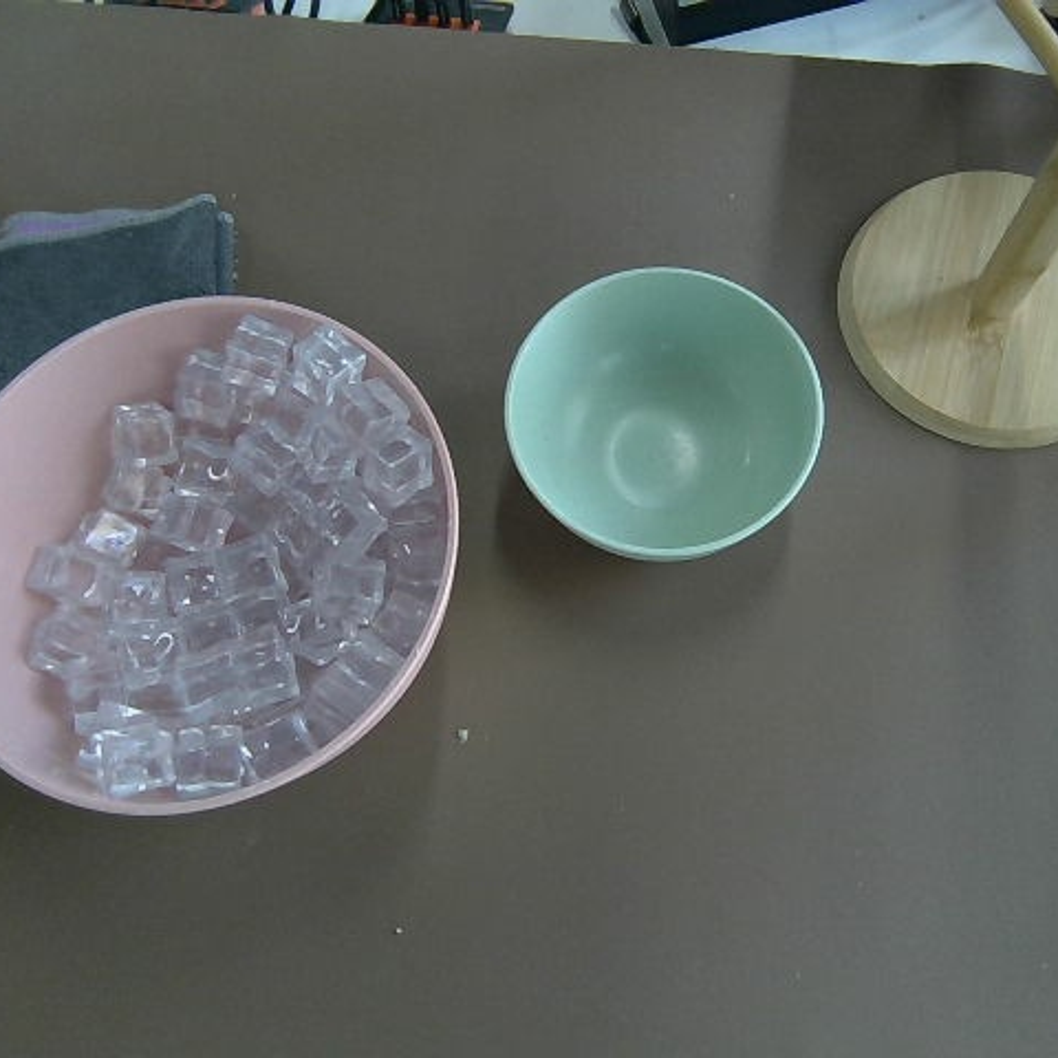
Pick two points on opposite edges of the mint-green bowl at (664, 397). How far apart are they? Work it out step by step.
Physical size ≈ 13.3 cm
Edges: (556, 305), (770, 518)
Size in pixels = √((770 - 556)² + (518 - 305)²) = 302 px
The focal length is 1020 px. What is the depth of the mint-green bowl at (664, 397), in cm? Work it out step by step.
Depth = focal length × physical size / size in pixels = 1020 × 13.3 / 302 = 44.9 cm
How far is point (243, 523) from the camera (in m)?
0.434
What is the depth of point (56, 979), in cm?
41.3
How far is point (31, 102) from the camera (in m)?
0.557
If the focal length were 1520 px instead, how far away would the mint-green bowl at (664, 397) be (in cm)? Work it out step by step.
Depth = focal length × physical size / size in pixels = 1520 × 13.3 / 302 = 66.9 cm
